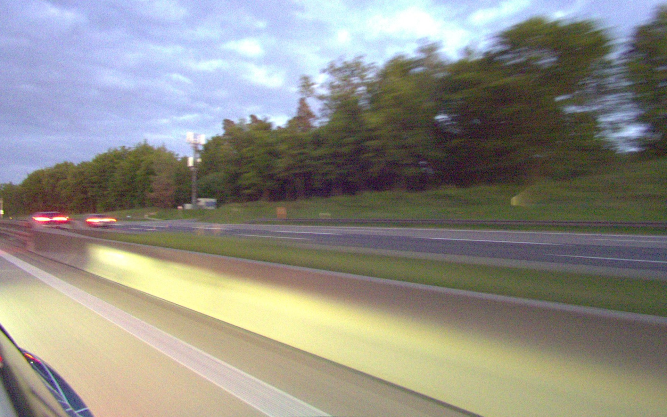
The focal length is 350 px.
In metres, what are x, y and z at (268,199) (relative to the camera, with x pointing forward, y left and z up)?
(59.71, 10.31, 1.28)

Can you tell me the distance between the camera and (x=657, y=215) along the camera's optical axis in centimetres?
2085

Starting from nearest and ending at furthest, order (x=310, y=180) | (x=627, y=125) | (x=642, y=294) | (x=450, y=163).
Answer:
(x=642, y=294)
(x=627, y=125)
(x=450, y=163)
(x=310, y=180)

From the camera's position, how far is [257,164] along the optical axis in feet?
166

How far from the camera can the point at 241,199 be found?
201 feet

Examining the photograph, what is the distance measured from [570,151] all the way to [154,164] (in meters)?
75.7

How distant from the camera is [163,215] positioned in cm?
7386

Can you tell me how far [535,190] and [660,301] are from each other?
32.2m

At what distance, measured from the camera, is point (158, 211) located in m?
76.4

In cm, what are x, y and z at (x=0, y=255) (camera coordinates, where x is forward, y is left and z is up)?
(1338, 1264, -179)

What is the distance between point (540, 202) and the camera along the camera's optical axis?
90.9 feet

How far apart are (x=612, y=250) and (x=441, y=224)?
15371mm

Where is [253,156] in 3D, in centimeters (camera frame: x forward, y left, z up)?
(5090, 1106, 728)

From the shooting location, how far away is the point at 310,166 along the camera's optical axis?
1799 inches

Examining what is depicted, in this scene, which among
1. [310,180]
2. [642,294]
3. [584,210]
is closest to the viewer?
[642,294]

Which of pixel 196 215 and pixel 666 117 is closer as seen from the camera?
pixel 666 117

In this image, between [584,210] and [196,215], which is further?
[196,215]

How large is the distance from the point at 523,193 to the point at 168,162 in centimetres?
7189

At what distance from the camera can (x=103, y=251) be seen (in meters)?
8.35

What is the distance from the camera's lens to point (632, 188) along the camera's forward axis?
24.8 meters

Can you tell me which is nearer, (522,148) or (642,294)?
(642,294)

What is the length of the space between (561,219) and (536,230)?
2.19m

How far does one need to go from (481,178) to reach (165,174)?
6561cm
